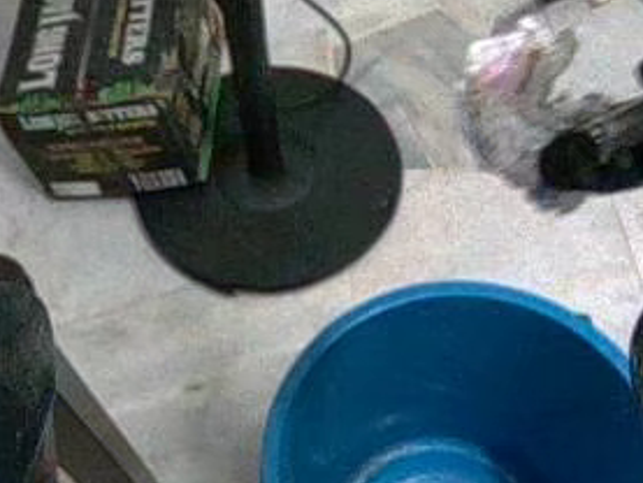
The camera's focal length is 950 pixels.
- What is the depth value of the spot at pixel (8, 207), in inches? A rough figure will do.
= 40
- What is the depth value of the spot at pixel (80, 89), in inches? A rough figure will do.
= 35
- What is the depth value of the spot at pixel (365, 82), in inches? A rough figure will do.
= 42
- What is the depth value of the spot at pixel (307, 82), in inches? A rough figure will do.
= 41
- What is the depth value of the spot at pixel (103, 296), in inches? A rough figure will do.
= 38
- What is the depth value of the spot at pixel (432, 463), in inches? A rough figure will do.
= 33
